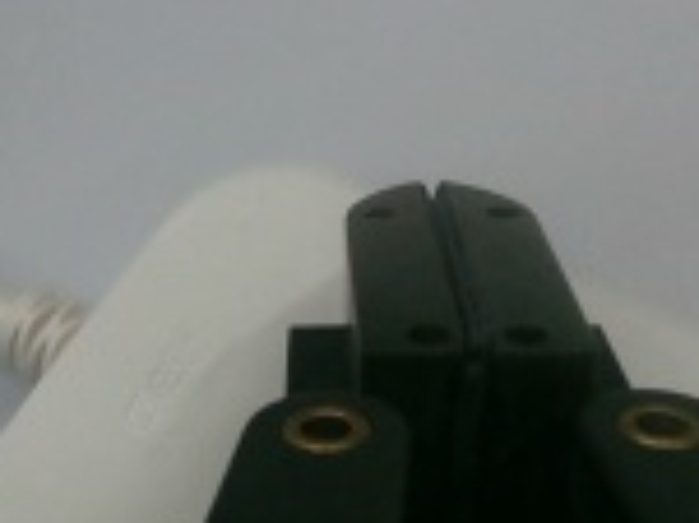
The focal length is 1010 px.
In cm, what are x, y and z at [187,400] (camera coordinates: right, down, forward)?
(-1.8, 1.5, 11.0)

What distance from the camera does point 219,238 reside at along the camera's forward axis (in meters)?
0.12

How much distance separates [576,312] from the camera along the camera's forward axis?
88 millimetres

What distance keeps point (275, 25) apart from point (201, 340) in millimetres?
86

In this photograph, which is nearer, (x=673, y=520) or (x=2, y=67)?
(x=673, y=520)

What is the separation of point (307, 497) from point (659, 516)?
24 millimetres

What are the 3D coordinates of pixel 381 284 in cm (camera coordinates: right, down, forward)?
(0.3, 0.2, 9.3)

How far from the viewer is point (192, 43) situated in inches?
7.17

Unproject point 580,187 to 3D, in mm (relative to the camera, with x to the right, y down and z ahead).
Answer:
(36, -11, 158)

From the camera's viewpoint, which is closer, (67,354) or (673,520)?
(673,520)

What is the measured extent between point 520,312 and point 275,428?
25mm

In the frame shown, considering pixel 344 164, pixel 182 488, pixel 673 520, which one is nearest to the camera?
pixel 673 520

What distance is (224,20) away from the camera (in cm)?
18.5

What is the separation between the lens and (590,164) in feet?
0.53

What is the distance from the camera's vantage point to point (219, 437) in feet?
0.35

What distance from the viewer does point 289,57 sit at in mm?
178

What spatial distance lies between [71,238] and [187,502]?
70mm

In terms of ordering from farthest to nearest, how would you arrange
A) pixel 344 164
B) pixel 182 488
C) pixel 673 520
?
1. pixel 344 164
2. pixel 182 488
3. pixel 673 520

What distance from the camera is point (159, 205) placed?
0.537 feet

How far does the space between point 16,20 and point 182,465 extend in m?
0.12

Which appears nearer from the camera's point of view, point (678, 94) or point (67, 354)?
point (67, 354)

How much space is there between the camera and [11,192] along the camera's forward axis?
168mm
